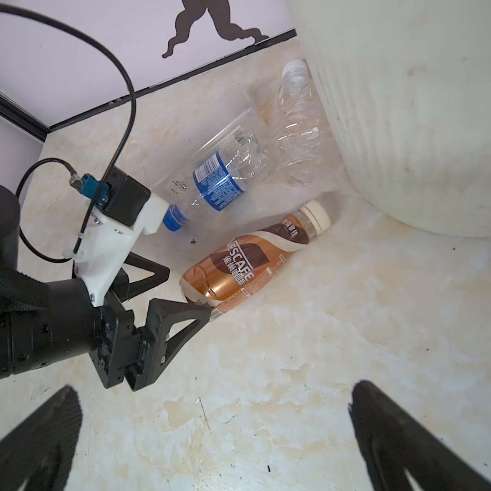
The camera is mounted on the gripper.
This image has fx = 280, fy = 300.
To keep a tool well away from the white cap at x=314, y=209, on which side of the blue label at x=216, y=185 should it wait, left or right in the image?
[1] right
[2] left
-> 2
Seen from the camera, in which direction would pushing the white cap at x=314, y=209 sideways first bring it nearer to the blue label at x=216, y=185: right or left?
[1] right
[2] left
-> 2
Which is safer from a crop that removes the bottom part of the photo, the blue label at x=216, y=185 or the brown-labelled bottle at x=241, y=267?
[1] the brown-labelled bottle
[2] the blue label
-> 2
